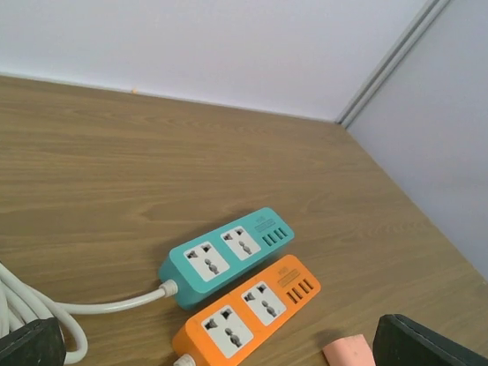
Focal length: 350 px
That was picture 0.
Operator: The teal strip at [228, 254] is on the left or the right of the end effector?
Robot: Right.
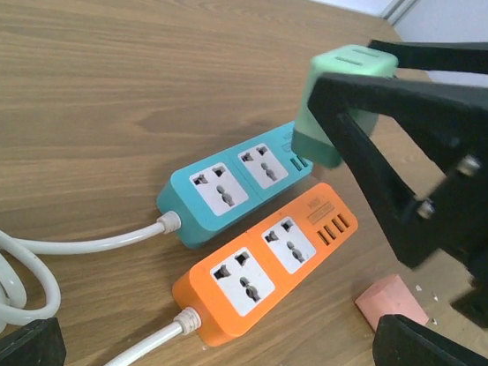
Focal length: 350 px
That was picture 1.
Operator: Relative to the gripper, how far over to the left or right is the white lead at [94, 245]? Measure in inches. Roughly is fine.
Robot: 3 inches left.
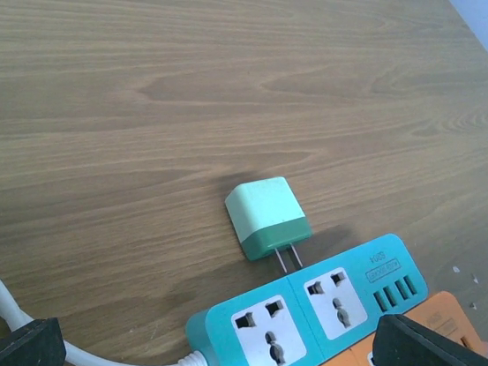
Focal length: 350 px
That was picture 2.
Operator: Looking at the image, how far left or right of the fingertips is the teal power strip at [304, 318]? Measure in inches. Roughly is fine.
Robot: 2 inches right.
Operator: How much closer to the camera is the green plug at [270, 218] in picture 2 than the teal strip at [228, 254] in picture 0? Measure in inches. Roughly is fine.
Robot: 5 inches.
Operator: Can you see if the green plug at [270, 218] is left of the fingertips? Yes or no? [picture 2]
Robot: No.
